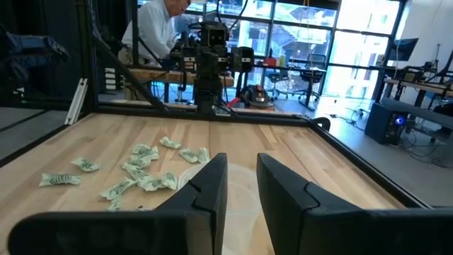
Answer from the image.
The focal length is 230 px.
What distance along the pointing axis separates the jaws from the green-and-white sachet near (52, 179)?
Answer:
Approximately 0.224 m.
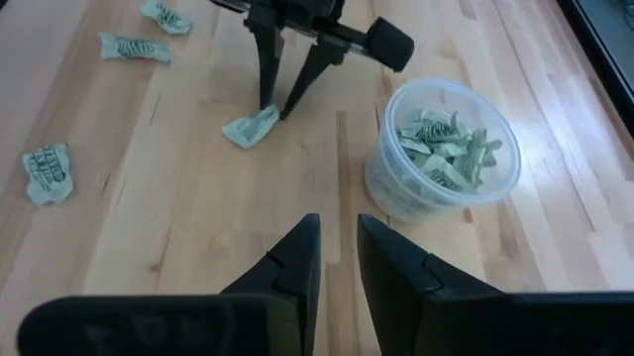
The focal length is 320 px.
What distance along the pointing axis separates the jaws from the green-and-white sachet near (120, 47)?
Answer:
Approximately 0.221 m.
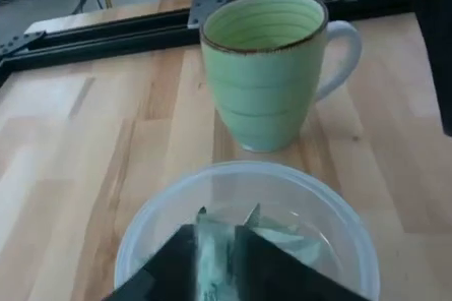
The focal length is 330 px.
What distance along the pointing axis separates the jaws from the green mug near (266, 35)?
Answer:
Approximately 0.188 m.
